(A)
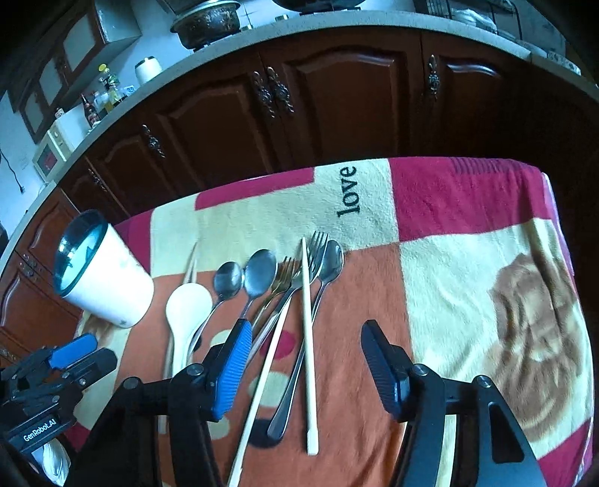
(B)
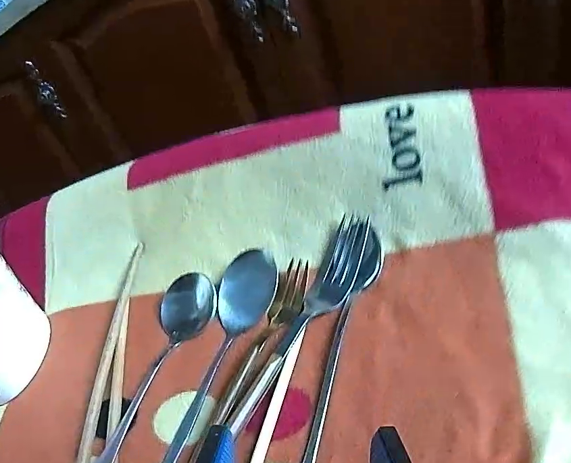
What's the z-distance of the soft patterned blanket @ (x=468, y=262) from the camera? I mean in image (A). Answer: The z-distance from the camera to the soft patterned blanket @ (x=468, y=262) is 19.0 cm.
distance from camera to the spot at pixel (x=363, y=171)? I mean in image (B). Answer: The image puts the spot at pixel (x=363, y=171) at a depth of 25.2 cm.
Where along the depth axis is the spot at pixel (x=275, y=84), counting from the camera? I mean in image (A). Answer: The spot at pixel (x=275, y=84) is at a depth of 44.4 cm.
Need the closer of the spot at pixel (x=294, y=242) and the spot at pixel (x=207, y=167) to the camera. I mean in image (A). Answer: Of the spot at pixel (x=294, y=242) and the spot at pixel (x=207, y=167), the camera is closer to the spot at pixel (x=294, y=242).
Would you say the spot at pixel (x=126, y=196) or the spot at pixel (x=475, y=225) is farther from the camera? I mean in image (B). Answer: In terms of distance to the camera, between the spot at pixel (x=126, y=196) and the spot at pixel (x=475, y=225) the larger belongs to the spot at pixel (x=126, y=196).
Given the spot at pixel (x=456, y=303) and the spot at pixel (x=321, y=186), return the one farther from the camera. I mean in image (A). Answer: Of the pair the spot at pixel (x=456, y=303) and the spot at pixel (x=321, y=186), the one farther out is the spot at pixel (x=321, y=186).
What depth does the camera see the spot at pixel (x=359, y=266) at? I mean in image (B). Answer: The distance between the lens and the spot at pixel (x=359, y=266) is 23.1 cm.
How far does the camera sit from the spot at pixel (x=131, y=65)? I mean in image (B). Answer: The spot at pixel (x=131, y=65) is at a depth of 64.5 cm.
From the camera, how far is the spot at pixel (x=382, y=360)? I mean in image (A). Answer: The distance from the camera to the spot at pixel (x=382, y=360) is 8.5 cm.
